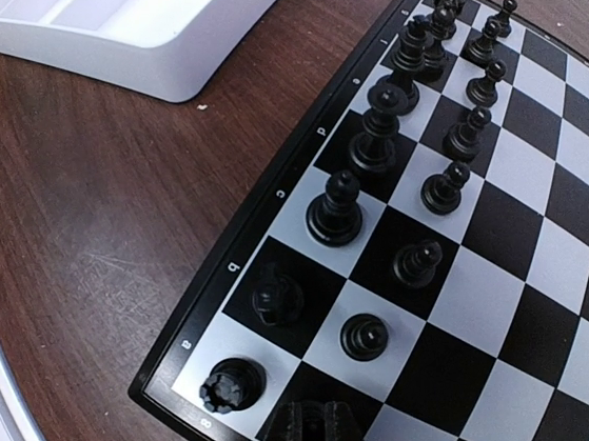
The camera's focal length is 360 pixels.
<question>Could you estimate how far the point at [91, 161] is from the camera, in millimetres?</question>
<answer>Maybe 158 millimetres.</answer>
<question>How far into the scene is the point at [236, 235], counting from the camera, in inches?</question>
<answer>It's about 5 inches away.</answer>
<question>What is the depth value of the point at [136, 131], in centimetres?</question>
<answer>About 16 centimetres from the camera.</answer>
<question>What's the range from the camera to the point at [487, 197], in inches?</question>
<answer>Close to 5 inches.</answer>
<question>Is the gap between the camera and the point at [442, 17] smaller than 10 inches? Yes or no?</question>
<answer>yes</answer>
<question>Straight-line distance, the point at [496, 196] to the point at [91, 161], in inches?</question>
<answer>About 7 inches, straight-line.</answer>
